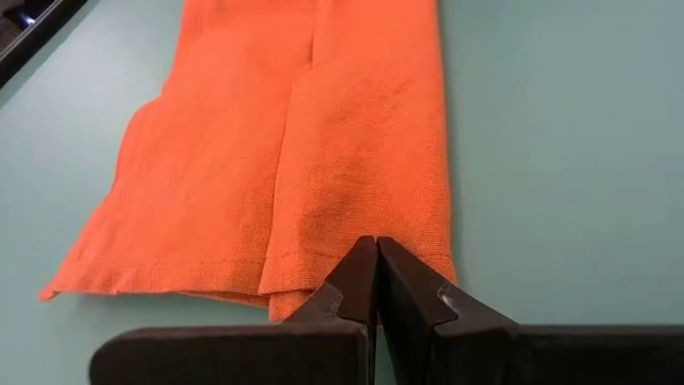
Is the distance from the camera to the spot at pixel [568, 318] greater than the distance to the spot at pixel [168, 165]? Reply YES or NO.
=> NO
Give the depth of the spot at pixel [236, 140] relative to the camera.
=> about 139 millimetres
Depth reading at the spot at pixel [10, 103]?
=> about 217 millimetres
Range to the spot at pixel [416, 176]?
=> about 114 millimetres
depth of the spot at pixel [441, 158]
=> about 114 millimetres
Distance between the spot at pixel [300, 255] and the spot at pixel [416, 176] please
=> about 45 millimetres
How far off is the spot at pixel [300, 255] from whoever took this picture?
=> about 111 millimetres
